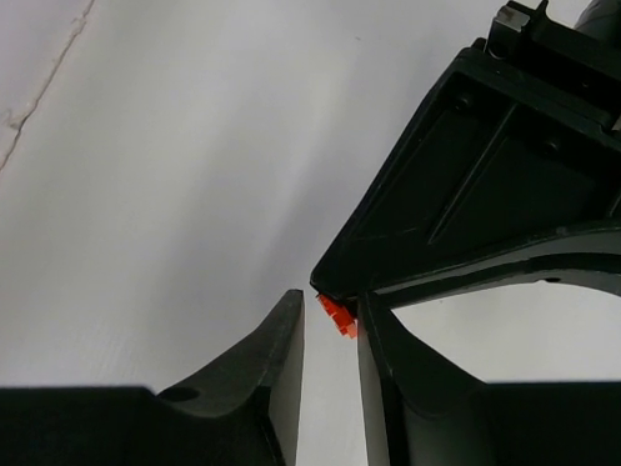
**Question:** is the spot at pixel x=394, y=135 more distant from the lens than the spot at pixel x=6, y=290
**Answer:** Yes

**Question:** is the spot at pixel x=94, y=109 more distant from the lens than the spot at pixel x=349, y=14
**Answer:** No

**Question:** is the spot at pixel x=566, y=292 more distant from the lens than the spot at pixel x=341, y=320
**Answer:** Yes

